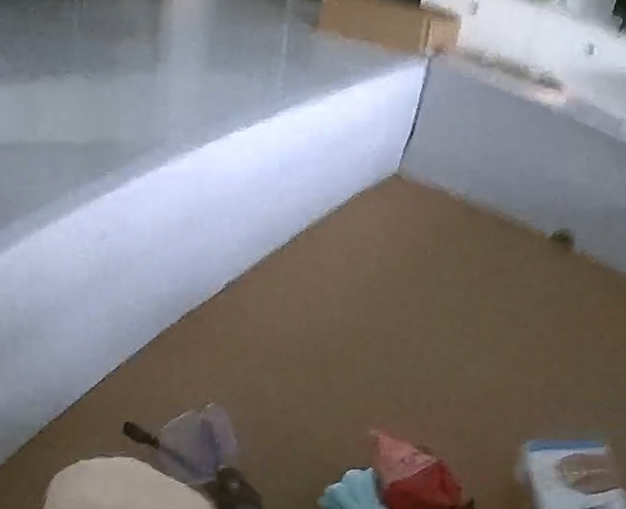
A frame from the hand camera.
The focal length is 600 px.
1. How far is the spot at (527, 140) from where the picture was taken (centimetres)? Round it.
59cm
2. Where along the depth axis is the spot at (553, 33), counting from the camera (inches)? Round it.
102in
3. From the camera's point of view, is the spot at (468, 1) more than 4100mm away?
no
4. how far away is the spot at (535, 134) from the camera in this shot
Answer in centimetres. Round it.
58cm
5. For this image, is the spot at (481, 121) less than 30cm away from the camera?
no
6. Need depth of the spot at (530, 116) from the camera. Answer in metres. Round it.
0.58m
